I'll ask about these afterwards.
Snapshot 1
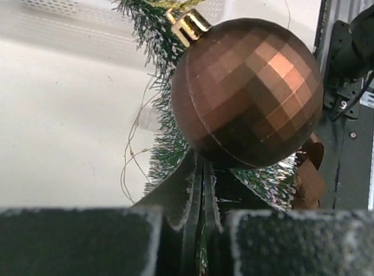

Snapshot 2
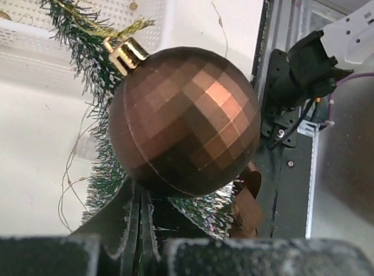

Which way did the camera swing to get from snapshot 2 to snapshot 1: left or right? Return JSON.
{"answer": "left"}
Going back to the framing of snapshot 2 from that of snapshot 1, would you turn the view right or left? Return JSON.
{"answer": "right"}
